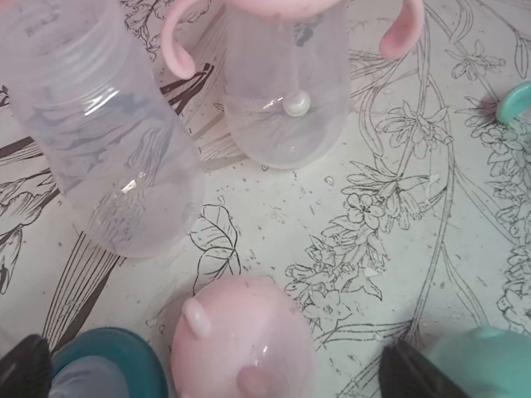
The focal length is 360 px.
[request] The distance from the gripper fingertips to the bottle located at (102, 123) is what, in millimeters? Number only.
[reply] 86
